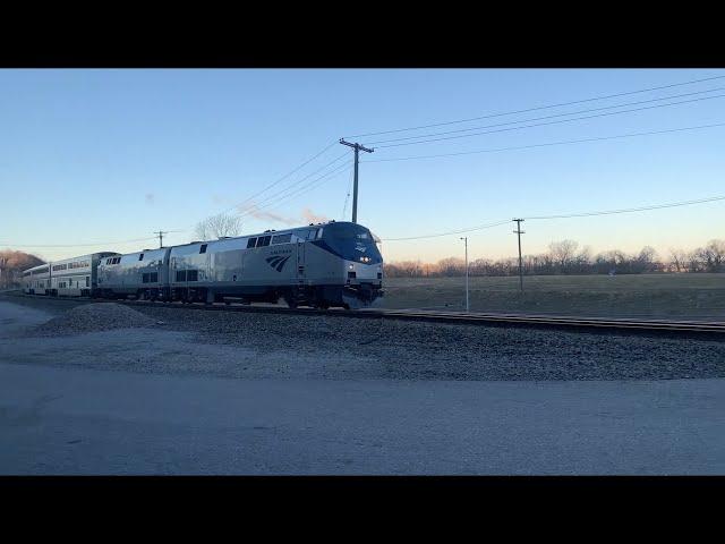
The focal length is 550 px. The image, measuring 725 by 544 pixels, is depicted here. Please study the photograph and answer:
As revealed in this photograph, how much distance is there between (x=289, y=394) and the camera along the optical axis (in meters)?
9.38

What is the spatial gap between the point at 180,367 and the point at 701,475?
10484 millimetres

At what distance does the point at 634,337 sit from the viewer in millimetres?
13844

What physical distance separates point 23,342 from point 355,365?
40.2 ft

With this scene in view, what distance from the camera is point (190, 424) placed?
739 cm

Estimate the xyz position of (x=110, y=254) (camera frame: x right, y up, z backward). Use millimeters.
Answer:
(-22366, 1558, -48625)

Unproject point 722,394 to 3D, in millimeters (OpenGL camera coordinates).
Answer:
(5774, -1973, -8797)

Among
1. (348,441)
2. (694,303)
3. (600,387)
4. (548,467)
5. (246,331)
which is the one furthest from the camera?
(694,303)

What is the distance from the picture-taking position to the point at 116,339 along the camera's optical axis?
18.2 meters

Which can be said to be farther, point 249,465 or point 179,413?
point 179,413

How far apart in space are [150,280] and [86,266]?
15.2 m

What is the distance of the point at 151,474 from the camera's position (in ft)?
17.8

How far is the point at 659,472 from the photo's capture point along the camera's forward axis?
5.31m

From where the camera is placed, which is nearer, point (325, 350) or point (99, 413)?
point (99, 413)

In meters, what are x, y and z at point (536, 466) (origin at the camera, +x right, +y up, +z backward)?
(1.76, -1.96, -5.54)

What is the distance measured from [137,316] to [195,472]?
20.1 metres

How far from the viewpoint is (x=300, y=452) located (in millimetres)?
6137

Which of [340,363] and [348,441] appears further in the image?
[340,363]

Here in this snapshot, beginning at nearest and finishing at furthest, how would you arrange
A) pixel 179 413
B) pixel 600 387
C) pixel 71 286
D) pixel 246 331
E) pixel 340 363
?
pixel 179 413, pixel 600 387, pixel 340 363, pixel 246 331, pixel 71 286

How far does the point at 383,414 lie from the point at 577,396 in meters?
3.38

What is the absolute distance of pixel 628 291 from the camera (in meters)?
50.0

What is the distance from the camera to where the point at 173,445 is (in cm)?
638

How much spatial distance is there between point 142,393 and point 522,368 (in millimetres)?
7489
